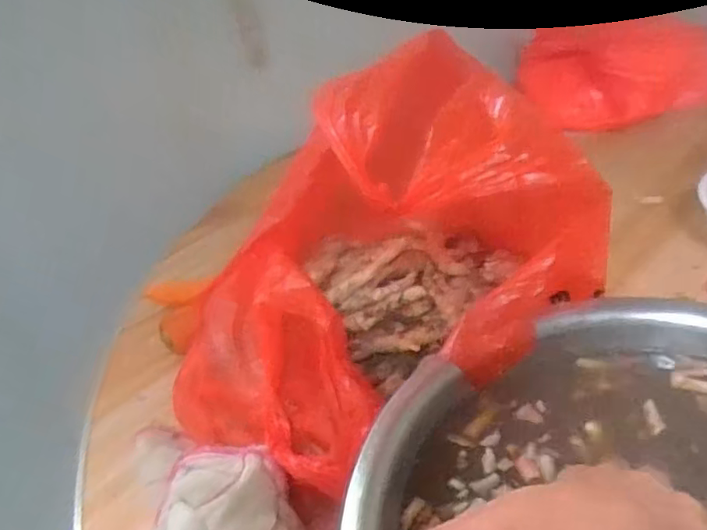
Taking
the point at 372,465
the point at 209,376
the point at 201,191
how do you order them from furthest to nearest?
the point at 201,191 → the point at 209,376 → the point at 372,465

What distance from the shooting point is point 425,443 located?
38.9 centimetres

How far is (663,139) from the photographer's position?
0.845 metres

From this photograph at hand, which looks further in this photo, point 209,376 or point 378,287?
point 378,287

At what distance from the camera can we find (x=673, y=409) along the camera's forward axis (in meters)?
0.400

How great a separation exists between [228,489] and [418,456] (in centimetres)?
13.4

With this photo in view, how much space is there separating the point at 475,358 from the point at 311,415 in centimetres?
12.7

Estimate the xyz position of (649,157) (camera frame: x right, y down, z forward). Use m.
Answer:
(0.409, -0.148, 0.816)

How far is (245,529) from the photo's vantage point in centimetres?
40.1

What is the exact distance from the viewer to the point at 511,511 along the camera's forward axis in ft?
0.869

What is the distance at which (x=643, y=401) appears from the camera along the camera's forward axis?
0.409 m

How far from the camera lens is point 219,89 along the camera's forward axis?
88.6 centimetres

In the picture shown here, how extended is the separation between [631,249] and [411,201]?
1.352 feet

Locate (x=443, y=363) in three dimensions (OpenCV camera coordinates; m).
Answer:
(0.062, 0.068, 0.414)

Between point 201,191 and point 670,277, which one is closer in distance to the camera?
point 670,277

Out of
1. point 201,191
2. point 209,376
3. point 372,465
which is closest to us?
point 372,465

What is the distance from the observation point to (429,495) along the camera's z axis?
0.374 metres

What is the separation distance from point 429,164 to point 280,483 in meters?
0.238

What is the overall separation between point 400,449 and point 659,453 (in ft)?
0.543

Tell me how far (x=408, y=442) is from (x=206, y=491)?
145mm

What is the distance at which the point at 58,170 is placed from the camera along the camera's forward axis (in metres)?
0.652

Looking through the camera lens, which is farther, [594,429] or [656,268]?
[656,268]

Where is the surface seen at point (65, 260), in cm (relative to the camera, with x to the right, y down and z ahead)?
(-30.9, -0.5, 67.2)
